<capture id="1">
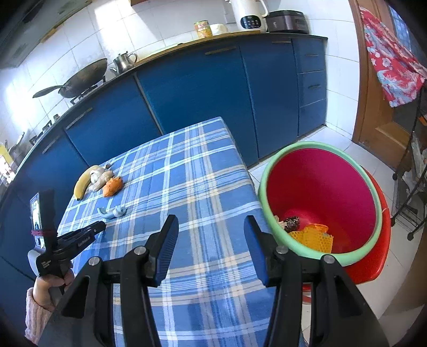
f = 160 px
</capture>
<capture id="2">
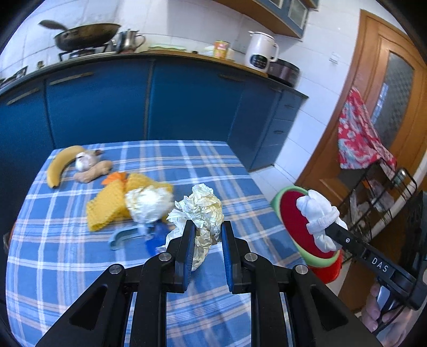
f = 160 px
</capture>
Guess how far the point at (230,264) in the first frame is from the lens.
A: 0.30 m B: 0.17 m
B: 0.17 m
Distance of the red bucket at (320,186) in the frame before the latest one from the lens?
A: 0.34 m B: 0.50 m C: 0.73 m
A: 0.34 m
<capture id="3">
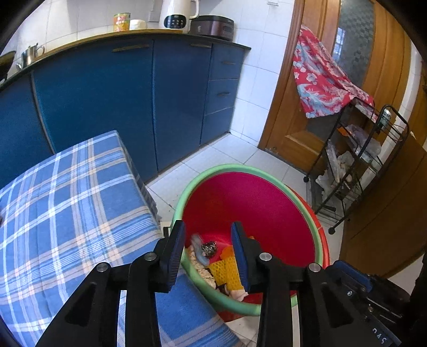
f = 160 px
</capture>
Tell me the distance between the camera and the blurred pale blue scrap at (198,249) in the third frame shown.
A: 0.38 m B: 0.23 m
A: 0.38 m
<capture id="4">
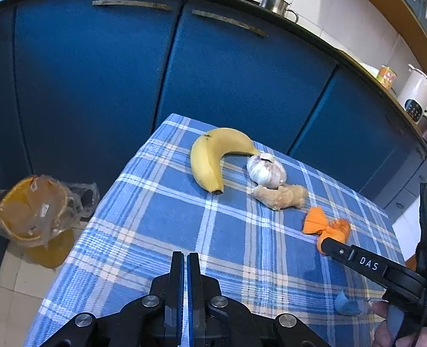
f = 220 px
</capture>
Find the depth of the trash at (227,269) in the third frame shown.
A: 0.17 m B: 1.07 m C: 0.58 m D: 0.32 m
D: 0.32 m
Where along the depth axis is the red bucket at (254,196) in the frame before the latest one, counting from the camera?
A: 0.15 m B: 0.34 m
B: 0.34 m
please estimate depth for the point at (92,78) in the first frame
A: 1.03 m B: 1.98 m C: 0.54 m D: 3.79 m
C: 0.54 m
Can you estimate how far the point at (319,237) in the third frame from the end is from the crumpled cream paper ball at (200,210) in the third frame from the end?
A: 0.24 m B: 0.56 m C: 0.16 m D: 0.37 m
C: 0.16 m
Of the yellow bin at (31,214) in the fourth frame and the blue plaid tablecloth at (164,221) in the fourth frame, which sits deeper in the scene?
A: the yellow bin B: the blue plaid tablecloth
A: the yellow bin
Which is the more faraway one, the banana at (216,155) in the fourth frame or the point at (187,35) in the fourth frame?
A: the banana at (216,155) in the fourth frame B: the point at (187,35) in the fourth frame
B: the point at (187,35) in the fourth frame
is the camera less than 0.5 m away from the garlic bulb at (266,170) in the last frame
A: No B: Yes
B: Yes
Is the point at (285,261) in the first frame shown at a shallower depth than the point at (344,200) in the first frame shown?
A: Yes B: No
A: Yes
